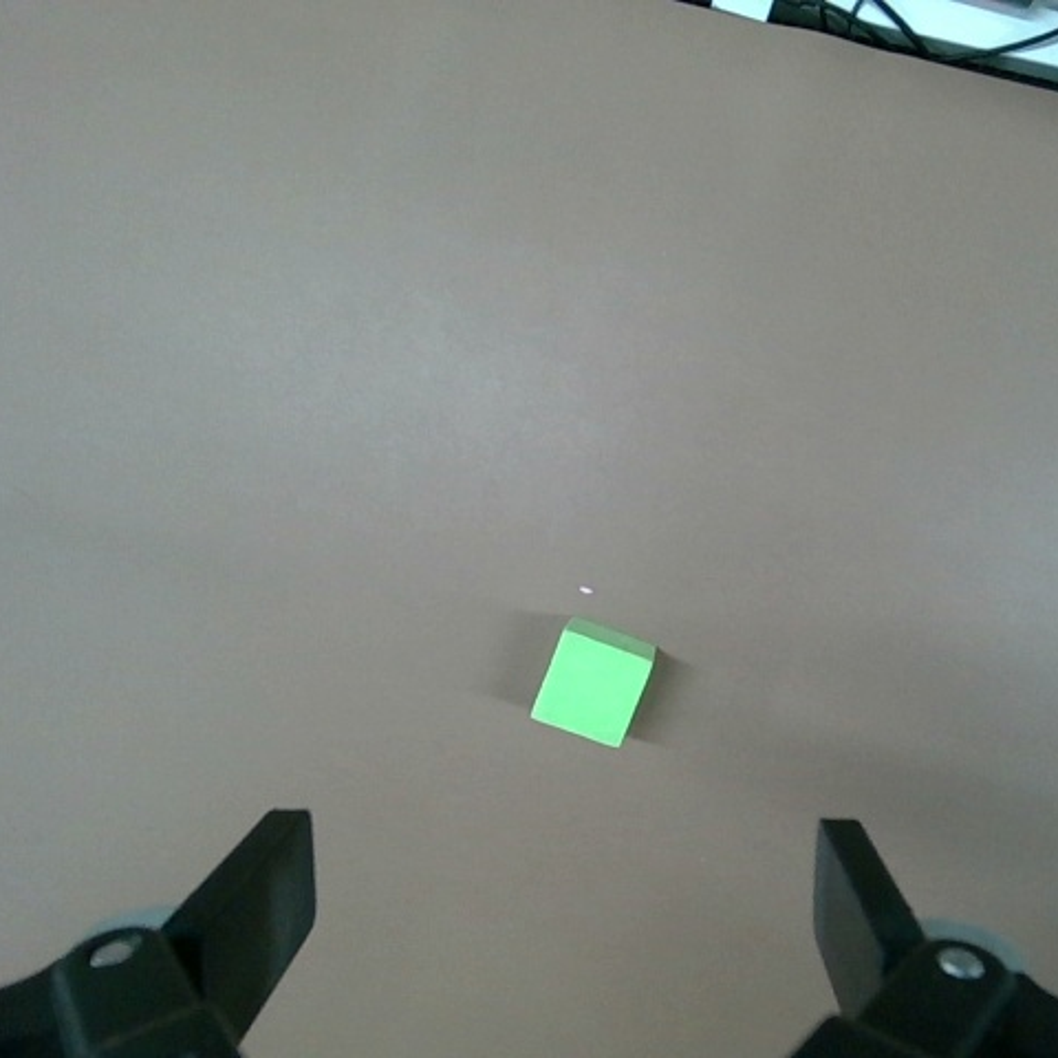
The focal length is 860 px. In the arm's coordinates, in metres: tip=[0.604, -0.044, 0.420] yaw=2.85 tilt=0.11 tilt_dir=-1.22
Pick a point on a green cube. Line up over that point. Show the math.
Green cube: pixel (600, 666)
Going straight down, the gripper lands at: (647, 627)
Error right in the image ≈ -0.027 m
Error up in the image ≈ -0.018 m
Image right, in the arm's axes = (cos(yaw), sin(yaw)) = (cos(2.85), sin(2.85)) = (-0.958, 0.287)
Image up, in the arm's axes = (-sin(yaw), cos(yaw)) = (-0.287, -0.958)
Move = error right × image right + error up × image up = -0.027 × (-0.958, 0.287) + (-0.018) × (-0.287, -0.958) = (0.031, 0.009) m
Goal = tip + move = (0.604, -0.044) + (0.031, 0.009) = (0.635, -0.035) m
Distance to move = √(0.031² + 0.009²) = 0.032 m
Lined up before the move (within 0.02 m)? 0.032 ≥ 0.02, so no
